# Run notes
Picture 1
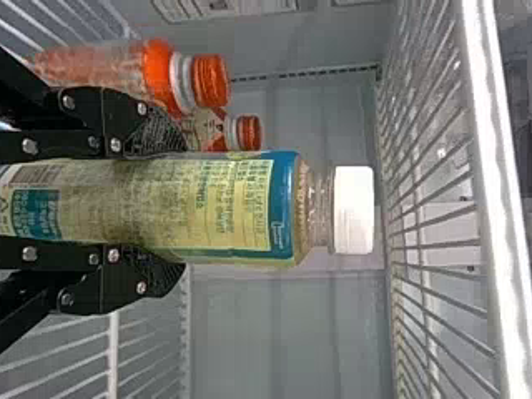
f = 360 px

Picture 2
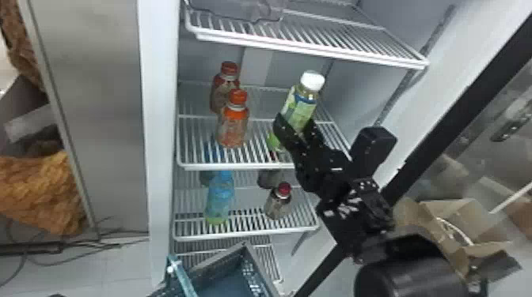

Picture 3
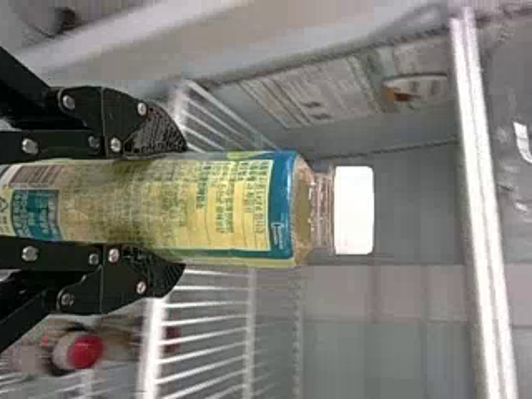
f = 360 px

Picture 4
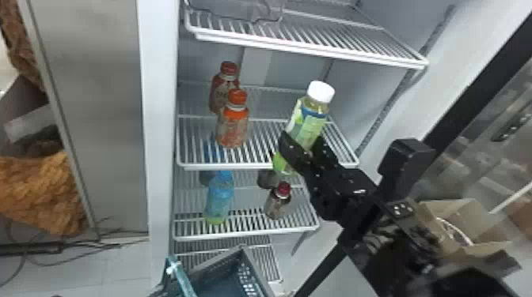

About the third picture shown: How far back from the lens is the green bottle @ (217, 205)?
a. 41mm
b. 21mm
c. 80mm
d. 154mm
d. 154mm
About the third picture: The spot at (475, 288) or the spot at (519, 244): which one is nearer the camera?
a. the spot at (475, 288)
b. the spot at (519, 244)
a. the spot at (475, 288)
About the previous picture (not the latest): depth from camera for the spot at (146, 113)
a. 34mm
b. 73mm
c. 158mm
c. 158mm
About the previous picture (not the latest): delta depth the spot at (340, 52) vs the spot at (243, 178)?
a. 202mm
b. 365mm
a. 202mm
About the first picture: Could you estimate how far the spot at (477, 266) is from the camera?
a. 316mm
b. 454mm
b. 454mm
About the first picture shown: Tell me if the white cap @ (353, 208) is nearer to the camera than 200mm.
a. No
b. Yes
b. Yes
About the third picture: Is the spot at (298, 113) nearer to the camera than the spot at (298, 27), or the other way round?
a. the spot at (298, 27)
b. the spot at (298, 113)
a. the spot at (298, 27)
